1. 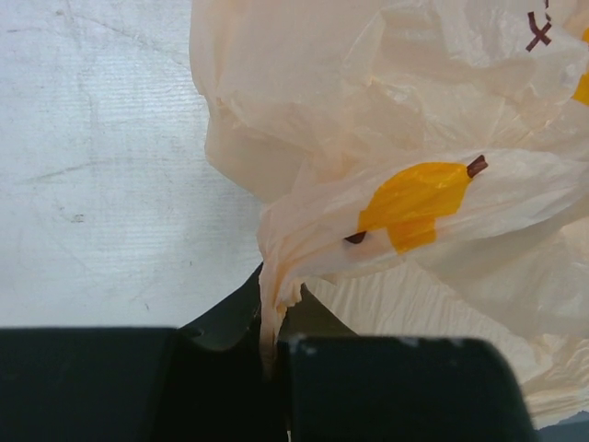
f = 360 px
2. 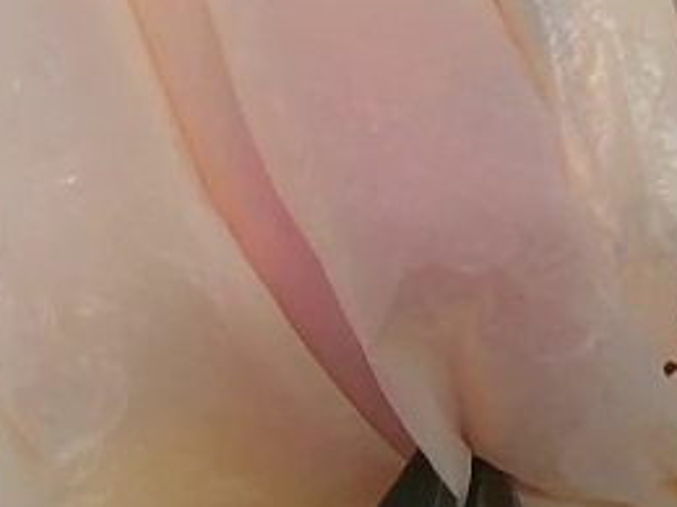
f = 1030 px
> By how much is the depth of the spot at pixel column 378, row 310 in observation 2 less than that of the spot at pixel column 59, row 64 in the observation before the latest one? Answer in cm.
9.1 cm.
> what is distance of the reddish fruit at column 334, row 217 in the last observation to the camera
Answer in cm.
Around 13.9 cm.
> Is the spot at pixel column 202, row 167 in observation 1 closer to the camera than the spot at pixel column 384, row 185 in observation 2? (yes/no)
No.
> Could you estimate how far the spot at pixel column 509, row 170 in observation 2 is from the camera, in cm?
Around 13.2 cm.
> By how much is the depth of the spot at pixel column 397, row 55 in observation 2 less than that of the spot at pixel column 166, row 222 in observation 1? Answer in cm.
12.5 cm.
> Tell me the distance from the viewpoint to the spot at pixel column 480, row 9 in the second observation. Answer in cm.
Around 13.4 cm.
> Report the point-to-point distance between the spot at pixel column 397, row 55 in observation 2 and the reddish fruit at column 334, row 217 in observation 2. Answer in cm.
Around 2.2 cm.
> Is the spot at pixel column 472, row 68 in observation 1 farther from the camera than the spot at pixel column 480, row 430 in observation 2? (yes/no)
Yes.
